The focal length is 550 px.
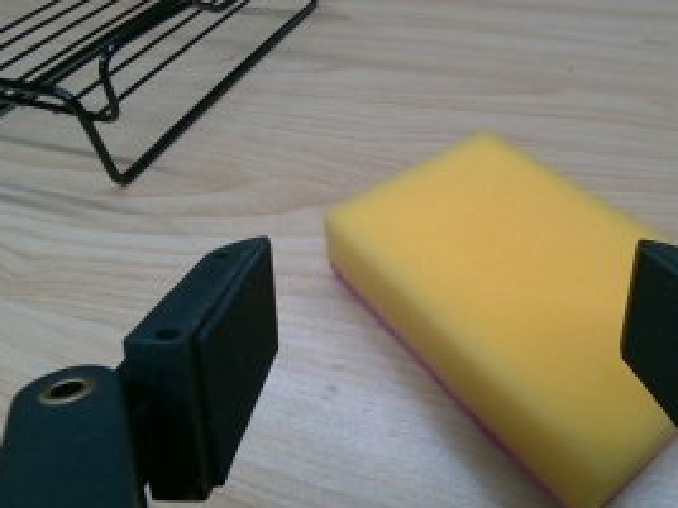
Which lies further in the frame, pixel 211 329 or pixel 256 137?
pixel 256 137

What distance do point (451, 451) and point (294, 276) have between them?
8.2 centimetres

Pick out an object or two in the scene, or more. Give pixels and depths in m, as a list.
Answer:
- sponge (502, 319): 0.136 m

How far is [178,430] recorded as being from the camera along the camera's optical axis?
0.071m

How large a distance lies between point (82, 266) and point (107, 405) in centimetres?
16.4

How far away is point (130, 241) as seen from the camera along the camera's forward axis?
220 millimetres

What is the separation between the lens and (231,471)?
0.149 m

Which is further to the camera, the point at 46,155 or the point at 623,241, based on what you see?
the point at 46,155

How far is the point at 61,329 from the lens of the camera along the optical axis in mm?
194

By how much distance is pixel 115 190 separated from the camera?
0.244 metres

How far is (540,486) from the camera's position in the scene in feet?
0.435

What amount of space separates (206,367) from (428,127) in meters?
0.201

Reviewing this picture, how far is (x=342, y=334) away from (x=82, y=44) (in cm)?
28.6

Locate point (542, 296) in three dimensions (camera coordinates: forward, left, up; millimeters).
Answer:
(139, -53, -11)

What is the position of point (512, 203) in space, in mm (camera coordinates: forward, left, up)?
(163, -53, 15)

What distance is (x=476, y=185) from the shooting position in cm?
17.1

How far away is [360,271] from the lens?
0.548 feet
